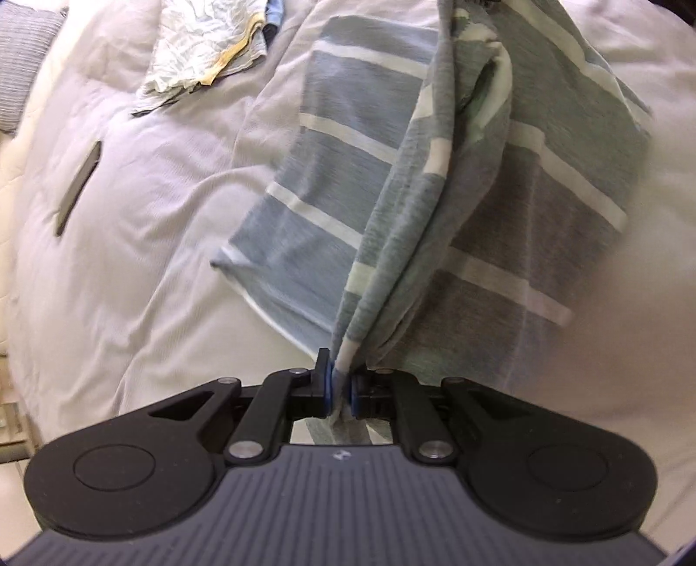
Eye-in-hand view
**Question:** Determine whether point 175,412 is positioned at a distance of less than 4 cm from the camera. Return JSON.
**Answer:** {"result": false}

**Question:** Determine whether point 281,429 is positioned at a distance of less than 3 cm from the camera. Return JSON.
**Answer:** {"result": false}

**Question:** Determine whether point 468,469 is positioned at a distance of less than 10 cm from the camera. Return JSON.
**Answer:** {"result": true}

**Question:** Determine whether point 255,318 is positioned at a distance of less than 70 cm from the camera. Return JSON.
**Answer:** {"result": true}

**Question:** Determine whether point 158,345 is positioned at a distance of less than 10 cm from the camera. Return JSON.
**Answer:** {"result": false}

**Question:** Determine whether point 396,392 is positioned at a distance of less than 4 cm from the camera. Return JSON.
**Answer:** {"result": false}

